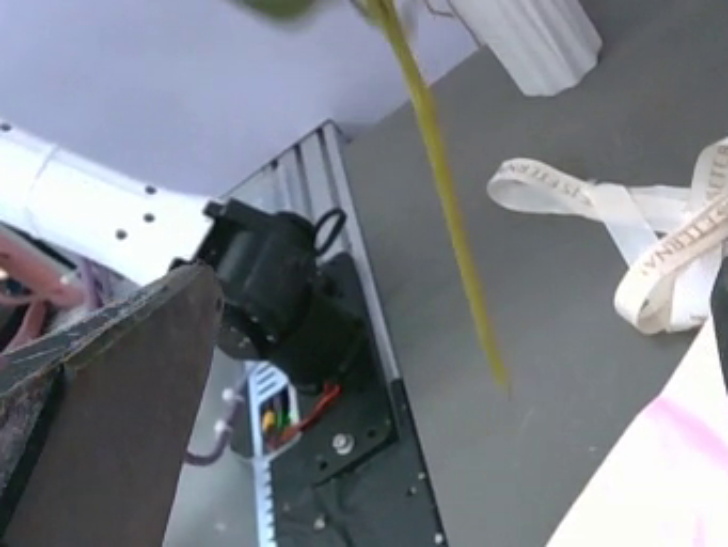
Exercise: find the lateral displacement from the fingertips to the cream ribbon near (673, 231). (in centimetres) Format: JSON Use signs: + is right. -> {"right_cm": 11.7}
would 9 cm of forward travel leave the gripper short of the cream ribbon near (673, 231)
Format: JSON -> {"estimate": true}
